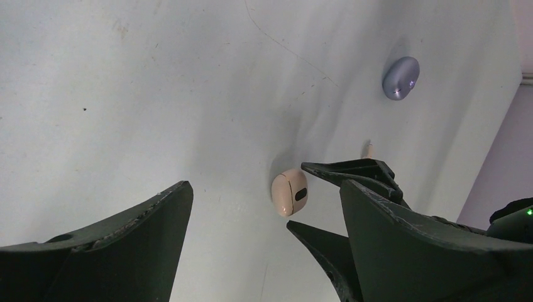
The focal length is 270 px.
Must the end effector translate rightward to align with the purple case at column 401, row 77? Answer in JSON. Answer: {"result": true}
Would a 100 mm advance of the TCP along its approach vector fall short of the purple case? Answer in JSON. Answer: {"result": true}
